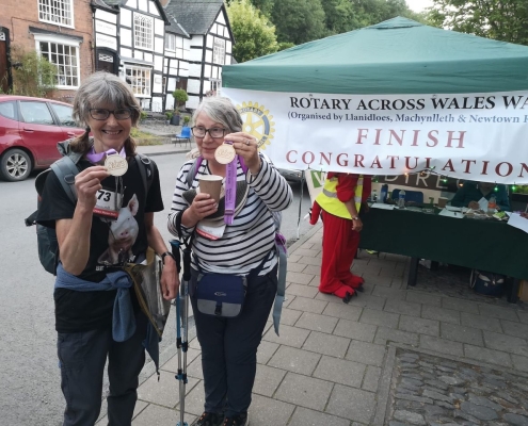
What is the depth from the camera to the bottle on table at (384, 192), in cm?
543.8
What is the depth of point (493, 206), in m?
4.910
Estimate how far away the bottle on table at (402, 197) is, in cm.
523.8
